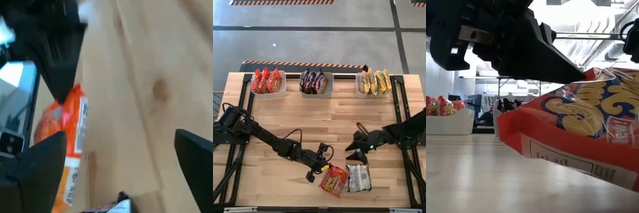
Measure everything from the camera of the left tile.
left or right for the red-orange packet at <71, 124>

left

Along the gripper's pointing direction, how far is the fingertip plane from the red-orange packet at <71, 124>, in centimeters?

approx. 7.0 cm

